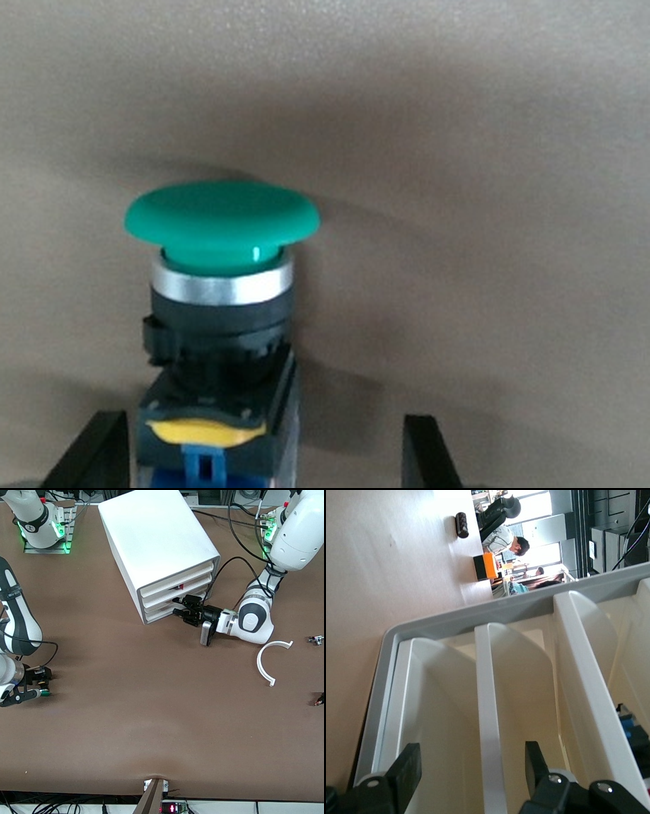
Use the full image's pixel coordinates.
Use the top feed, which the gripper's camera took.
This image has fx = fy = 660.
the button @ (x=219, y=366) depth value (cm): 12.8
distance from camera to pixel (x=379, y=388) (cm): 16.2
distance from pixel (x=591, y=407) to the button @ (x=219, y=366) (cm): 9.0
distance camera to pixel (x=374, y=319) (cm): 15.7
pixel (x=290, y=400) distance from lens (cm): 14.5
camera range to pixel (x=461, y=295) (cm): 15.4
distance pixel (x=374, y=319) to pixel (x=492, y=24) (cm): 7.1
